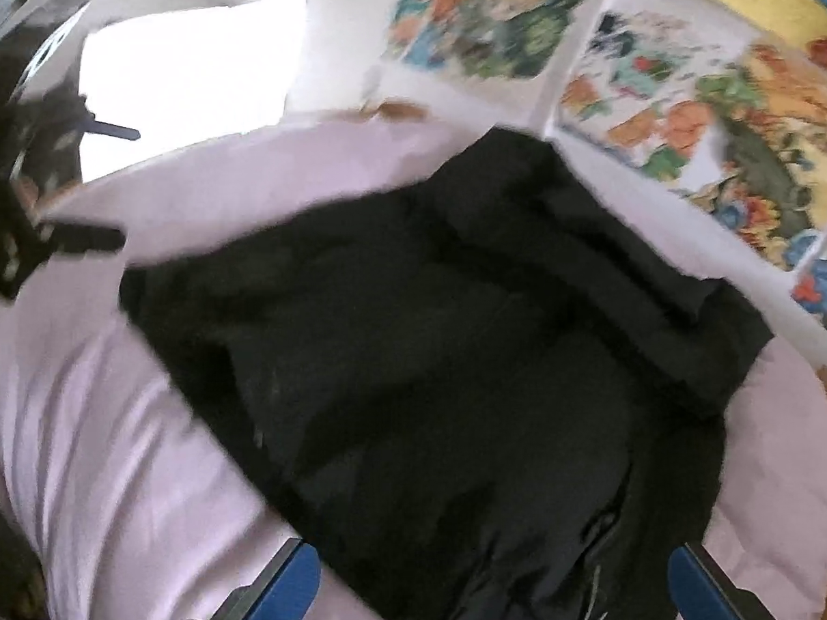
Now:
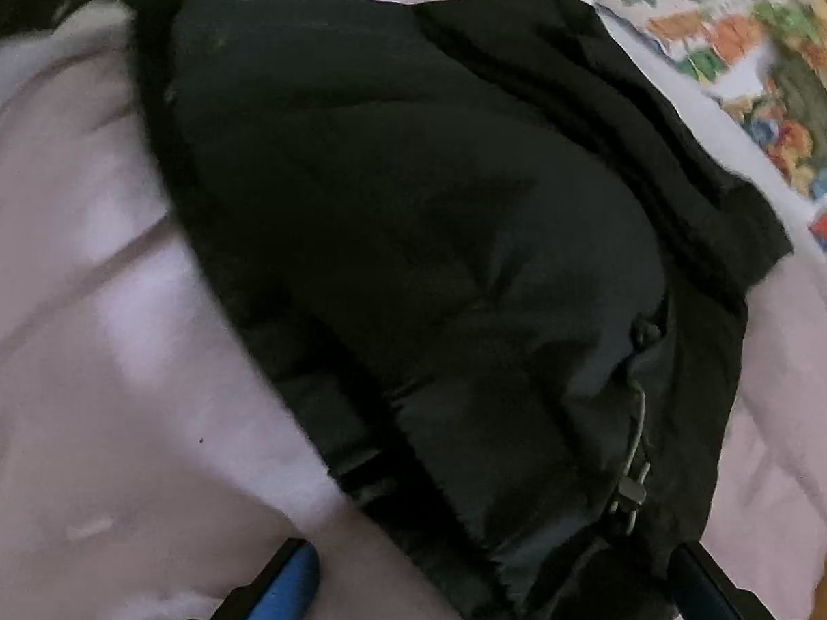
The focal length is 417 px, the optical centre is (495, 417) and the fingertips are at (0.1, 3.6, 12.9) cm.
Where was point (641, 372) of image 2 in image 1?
[598, 554]
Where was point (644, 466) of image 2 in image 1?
[599, 617]
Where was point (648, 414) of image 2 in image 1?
[603, 581]
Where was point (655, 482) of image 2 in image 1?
out of view
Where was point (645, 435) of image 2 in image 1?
[603, 596]
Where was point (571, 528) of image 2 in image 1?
out of view
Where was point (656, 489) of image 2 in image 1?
out of view
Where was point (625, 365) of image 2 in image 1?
[583, 559]
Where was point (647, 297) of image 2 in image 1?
[604, 498]
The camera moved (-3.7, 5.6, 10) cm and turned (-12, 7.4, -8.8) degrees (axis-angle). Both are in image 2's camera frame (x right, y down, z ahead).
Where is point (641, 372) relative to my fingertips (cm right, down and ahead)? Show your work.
In image 1: (598, 554)
Lens distortion: small
Without the rotation = (598, 554) rotated by (12, -7.4, 8.8) degrees = (525, 470)
Shift in x = 525 - 641 = -116 px
Pixels from centre = 525 - 495 = 30 px
Depth = (focal length × move right - pixels from centre × move ahead) / shift = (417 × (-3.7) - 30 × 10) / (-116) = (-1542.9 - 300) / (-116) = -1842.9 / (-116) = 15.9 cm
Right of the camera ≈ 5.8 cm
Down from the camera ≈ -1.8 cm
Offset = (right, down, depth) - fingertips = (5.8, -1.8, 15.9) - (0.1, 3.6, 12.9) = (5.7, -5.4, 3.0) cm
Between the fingers? no
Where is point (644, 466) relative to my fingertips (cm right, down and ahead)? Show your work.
In image 1: (599, 617)
Lens distortion: large, but it has little effect on this depth
Without the rotation = (599, 617) rotated by (12, -7.4, 8.8) degrees = (515, 524)
Shift in x = 515 - 644 = -129 px
Pixels from centre = 515 - 495 = 20 px
Depth = (focal length × move right - pixels from centre × move ahead) / shift = (417 × (-3.7) - 20 × 10) / (-129) = (-1542.9 - 200) / (-129) = -1742.9 / (-129) = 13.5 cm
Right of the camera ≈ 5.1 cm
Down from the camera ≈ 1.7 cm
Offset = (right, down, depth) - fingertips = (5.1, 1.7, 13.5) - (0.1, 3.6, 12.9) = (5.0, -1.9, 0.6) cm
Between the fingers? maybe
